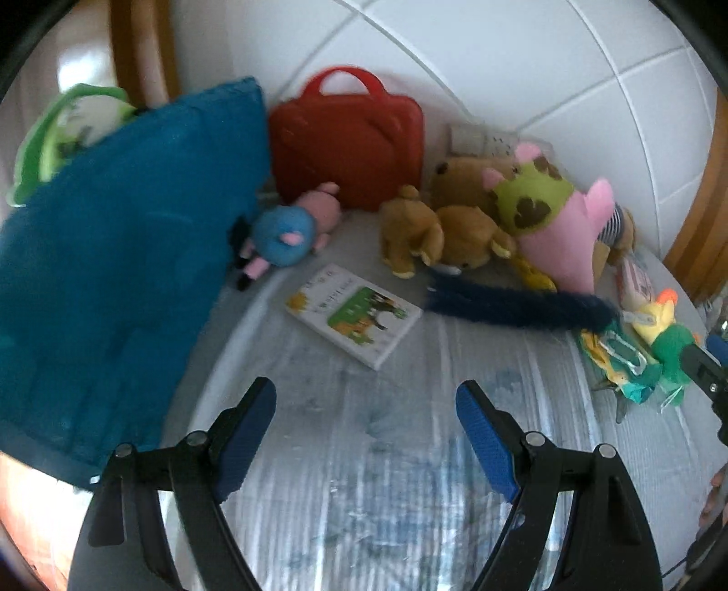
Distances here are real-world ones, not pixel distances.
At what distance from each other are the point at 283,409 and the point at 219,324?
0.167 meters

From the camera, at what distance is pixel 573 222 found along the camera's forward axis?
288 mm

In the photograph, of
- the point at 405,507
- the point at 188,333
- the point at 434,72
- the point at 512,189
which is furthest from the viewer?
the point at 434,72

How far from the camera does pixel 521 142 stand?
0.465 metres

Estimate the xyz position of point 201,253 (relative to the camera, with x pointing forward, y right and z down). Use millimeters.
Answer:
(281, -187, -61)

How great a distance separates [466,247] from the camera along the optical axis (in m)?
0.356

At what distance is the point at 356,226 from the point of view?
19.85 inches

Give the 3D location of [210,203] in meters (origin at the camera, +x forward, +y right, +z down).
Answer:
(0.286, -0.183, -0.124)

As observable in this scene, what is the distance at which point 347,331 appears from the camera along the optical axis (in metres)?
0.350

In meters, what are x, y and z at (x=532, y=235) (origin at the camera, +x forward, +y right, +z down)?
(0.332, 0.239, -0.100)

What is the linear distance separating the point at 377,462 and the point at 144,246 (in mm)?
307

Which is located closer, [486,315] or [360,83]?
[486,315]

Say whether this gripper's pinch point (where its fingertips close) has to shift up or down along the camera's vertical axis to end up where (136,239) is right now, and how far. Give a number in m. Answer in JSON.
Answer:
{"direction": "up", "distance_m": 0.093}

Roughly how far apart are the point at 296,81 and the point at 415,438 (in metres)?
0.672

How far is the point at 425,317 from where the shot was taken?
0.369 m

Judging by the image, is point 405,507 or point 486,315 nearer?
point 405,507

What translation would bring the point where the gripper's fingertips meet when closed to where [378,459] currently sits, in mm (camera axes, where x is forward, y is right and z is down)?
(126, 16, 122)

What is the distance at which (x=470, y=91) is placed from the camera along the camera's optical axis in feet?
1.358

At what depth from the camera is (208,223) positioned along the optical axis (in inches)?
11.32

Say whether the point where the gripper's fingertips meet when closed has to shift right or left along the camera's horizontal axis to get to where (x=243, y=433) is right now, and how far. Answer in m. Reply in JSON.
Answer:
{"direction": "left", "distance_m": 0.039}

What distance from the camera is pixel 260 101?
346mm

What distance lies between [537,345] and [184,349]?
1.518 ft

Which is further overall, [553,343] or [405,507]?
[553,343]

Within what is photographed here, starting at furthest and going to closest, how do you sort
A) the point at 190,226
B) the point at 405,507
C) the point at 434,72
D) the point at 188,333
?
the point at 434,72
the point at 188,333
the point at 190,226
the point at 405,507

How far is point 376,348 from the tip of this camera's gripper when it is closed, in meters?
0.203

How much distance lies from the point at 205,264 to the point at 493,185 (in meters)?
0.414

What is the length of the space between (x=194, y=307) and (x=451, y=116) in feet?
1.922
